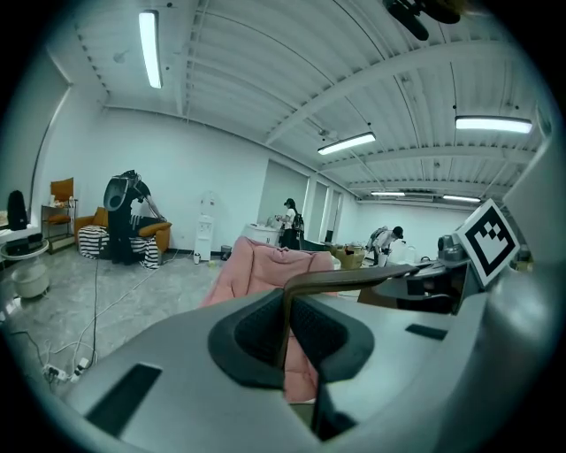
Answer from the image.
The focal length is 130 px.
<question>Relative to the camera, is pixel (254, 203) nearer than pixel (365, 137)?</question>
<answer>No</answer>
<question>Range to pixel (244, 172)? Reply in plain English.</question>
<answer>Pixel (244, 172) lies at roughly 2.78m from the camera.</answer>
<question>Could you estimate how far pixel (201, 158) is from the camera? Reply in plain English.</question>
<answer>The z-distance from the camera to pixel (201, 158) is 2.22m.</answer>
<question>What's the distance from my viewpoint to pixel (174, 134)? Reply in plain English.</question>
<answer>Pixel (174, 134) is at a depth of 1.83m.</answer>
<question>Camera-to-pixel (219, 162) range? Reply in plain English.</question>
<answer>Along the camera's viewing axis, pixel (219, 162) is 2.44m out.</answer>
<question>How far is pixel (273, 204) from where the picture was taken? Reply in plain English.</question>
<answer>In camera coordinates, pixel (273, 204) has a depth of 3.36m.</answer>
